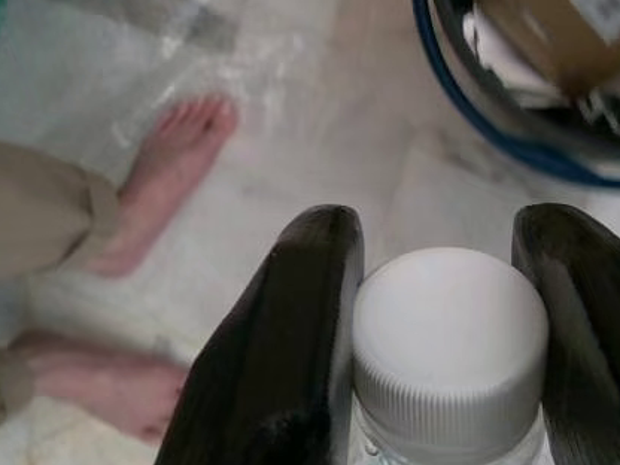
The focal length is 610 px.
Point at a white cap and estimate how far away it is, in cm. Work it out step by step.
Position in the image: (450, 324)
Endpoints: (355, 358), (544, 358)
Apparent size = 544 − 355 = 189 px
True size ≈ 2.4 cm
Depth = focal length × true size ÷ apparent size = 610 × 2.4 ÷ 189 = 7.7 cm
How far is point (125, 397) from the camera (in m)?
0.636
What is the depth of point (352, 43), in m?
0.659
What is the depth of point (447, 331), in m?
0.079
